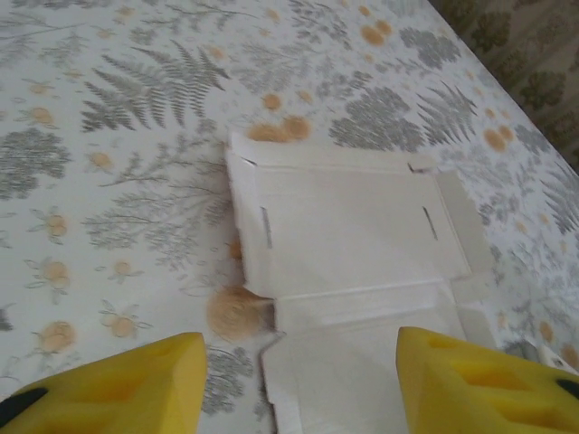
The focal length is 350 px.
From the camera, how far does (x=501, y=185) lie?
480 millimetres

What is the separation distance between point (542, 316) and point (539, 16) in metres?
0.490

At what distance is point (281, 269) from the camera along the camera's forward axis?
30.4 centimetres

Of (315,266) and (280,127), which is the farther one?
(280,127)

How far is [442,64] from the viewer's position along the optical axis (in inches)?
21.95

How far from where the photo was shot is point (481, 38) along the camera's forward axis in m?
0.648

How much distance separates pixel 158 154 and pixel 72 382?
0.866 ft

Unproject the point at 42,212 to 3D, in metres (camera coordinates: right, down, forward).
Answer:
(-0.181, -0.004, 0.252)

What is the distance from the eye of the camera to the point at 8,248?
235 millimetres

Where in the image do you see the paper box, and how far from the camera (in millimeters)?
(352, 226), 353 millimeters

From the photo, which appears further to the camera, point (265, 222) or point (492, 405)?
point (265, 222)

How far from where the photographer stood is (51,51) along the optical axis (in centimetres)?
30.7

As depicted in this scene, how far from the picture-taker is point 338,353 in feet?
0.959

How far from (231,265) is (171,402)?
21.9 centimetres

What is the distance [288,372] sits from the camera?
27.0 centimetres

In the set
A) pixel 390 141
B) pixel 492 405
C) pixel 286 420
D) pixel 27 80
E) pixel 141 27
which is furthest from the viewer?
pixel 390 141

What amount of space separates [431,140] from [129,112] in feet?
1.186

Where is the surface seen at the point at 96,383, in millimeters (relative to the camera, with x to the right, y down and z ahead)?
(-40, 34, 70)
